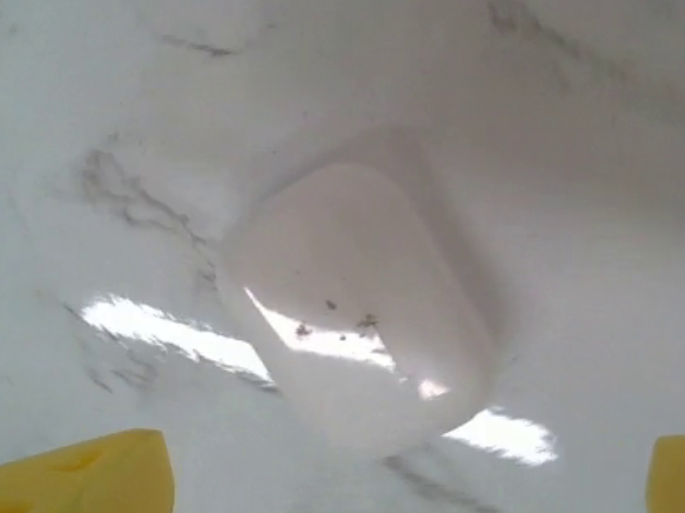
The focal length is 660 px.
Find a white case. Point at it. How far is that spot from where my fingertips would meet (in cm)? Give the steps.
Where the fingertips would meet: at (408, 461), depth ~ 9.3 cm
White case: at (364, 307), depth ~ 13.1 cm
Forward = object depth - fingertip depth = 13.1 - 9.3 = 3.8 cm
Right of the fingertips ~ -0.9 cm
Down from the fingertips ~ -1.6 cm
Distance = sqrt(forward**2 + right**2 + down**2) = sqrt(3.8**2 + (-0.9)**2 + (-1.6)**2) = 4.2 cm
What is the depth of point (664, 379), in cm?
14.1
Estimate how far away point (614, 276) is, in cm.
13.8
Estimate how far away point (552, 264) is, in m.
0.139
